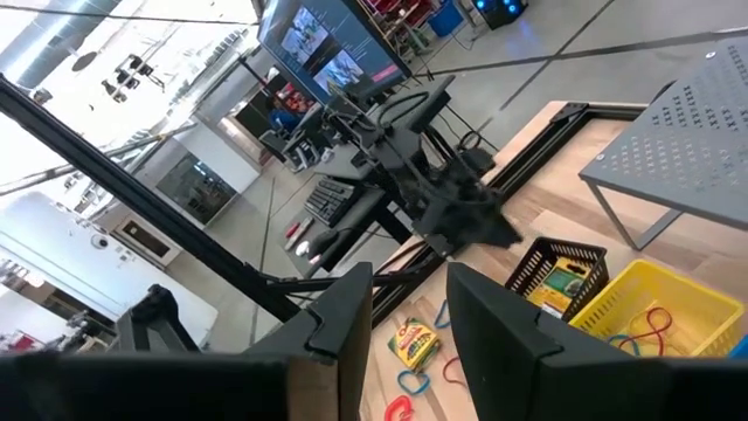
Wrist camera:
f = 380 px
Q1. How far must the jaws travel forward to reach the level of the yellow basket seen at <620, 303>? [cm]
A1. 28.6 cm

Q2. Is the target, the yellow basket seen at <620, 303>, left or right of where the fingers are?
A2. right

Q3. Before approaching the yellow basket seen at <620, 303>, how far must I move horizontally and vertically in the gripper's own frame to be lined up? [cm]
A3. right by 27.9 cm; down by 20.3 cm

